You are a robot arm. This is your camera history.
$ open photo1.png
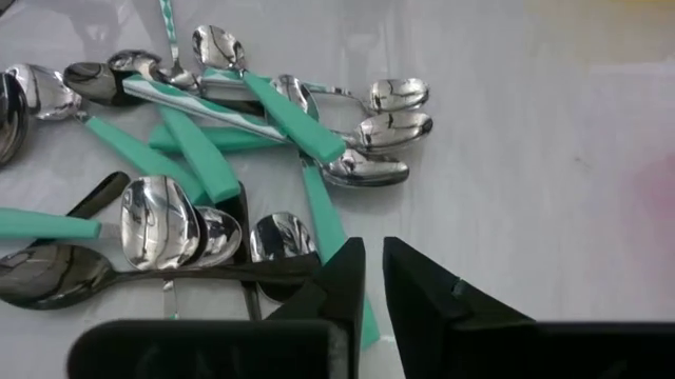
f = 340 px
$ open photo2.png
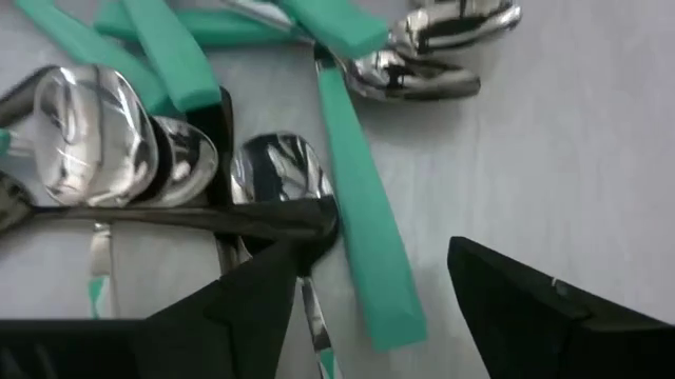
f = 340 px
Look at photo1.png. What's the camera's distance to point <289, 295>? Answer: 181 millimetres
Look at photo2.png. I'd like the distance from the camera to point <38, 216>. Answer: 124 millimetres
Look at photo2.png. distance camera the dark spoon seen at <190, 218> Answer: 119 millimetres
